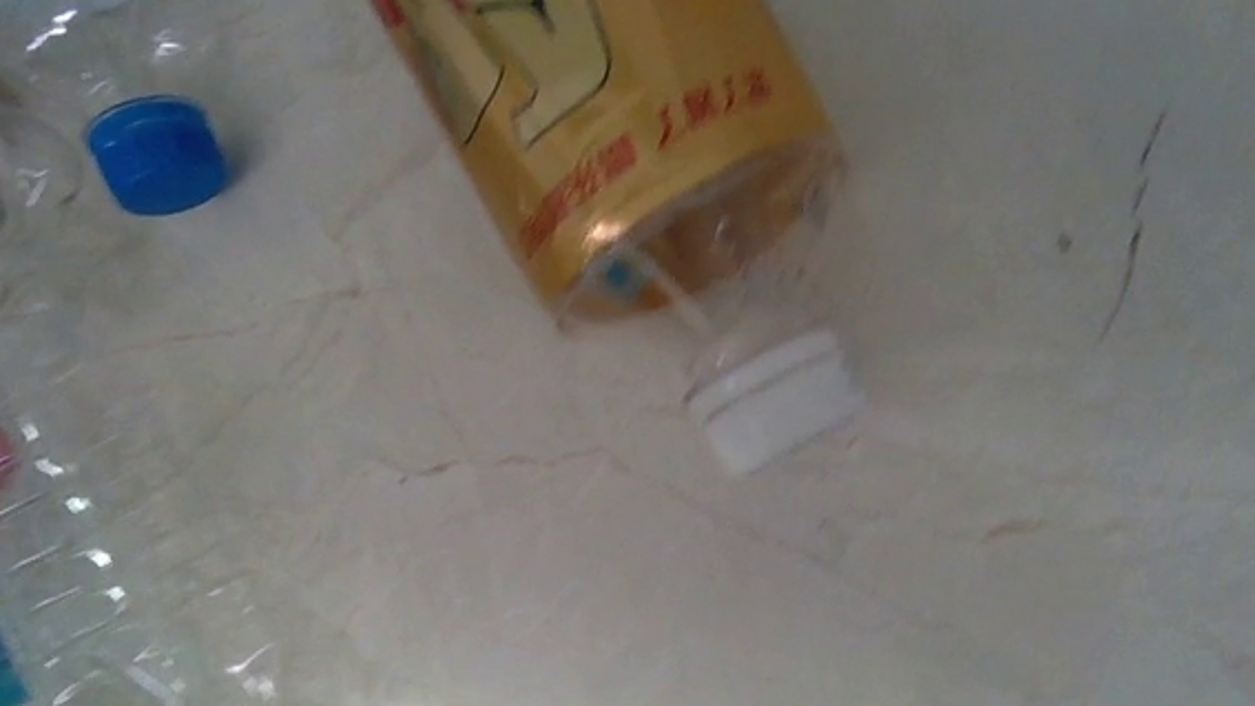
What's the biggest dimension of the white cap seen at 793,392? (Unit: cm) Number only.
2.7
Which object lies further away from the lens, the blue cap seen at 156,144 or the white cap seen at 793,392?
blue cap
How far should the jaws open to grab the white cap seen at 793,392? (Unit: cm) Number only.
1.7
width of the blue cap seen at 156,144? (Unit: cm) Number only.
3.0
